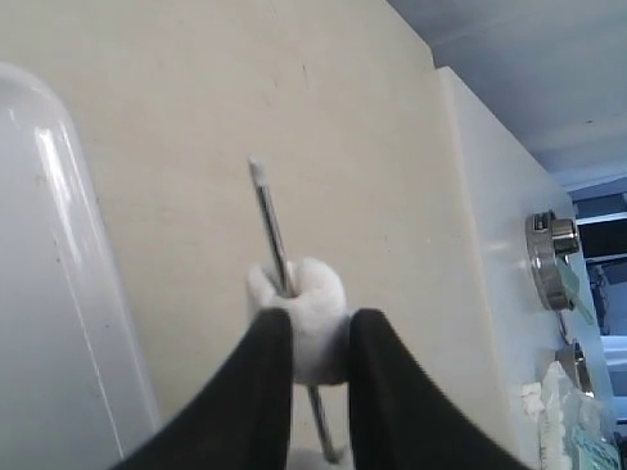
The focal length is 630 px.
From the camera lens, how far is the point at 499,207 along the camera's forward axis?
1094 millimetres

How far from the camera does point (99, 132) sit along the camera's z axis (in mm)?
301

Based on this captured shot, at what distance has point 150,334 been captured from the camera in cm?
30.9

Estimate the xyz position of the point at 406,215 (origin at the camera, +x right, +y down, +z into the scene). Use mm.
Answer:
(102, -22, 692)

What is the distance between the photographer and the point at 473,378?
78.8 cm

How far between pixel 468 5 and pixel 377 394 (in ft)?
3.389

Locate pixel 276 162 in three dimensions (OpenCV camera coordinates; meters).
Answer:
(-0.026, -0.052, 0.452)

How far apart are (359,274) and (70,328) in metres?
0.310

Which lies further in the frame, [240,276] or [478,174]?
[478,174]

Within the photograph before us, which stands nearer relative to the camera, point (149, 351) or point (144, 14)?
point (149, 351)

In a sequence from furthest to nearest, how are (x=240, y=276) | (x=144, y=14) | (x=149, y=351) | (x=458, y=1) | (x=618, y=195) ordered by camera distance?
(x=618, y=195), (x=458, y=1), (x=240, y=276), (x=144, y=14), (x=149, y=351)

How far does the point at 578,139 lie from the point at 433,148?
1.088 metres

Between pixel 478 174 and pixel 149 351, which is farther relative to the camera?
pixel 478 174

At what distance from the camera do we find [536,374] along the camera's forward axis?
106.5 centimetres

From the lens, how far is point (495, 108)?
1.453 metres

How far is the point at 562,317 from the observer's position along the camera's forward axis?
1.420 meters

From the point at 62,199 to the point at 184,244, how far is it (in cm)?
8.3

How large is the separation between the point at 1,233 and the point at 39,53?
8.5cm

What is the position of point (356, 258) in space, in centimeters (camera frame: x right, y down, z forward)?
(3.7, 2.0, 54.4)

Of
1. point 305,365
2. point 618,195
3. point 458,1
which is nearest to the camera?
point 305,365

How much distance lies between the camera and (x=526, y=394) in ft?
3.116

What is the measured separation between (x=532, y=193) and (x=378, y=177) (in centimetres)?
95.5

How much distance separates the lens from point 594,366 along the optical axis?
5.852 ft
